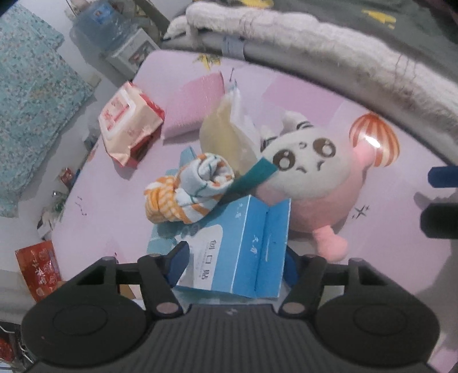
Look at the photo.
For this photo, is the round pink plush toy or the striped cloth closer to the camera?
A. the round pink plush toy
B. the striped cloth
A
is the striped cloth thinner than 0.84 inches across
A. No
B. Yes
A
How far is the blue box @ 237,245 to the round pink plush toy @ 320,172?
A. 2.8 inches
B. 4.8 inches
A
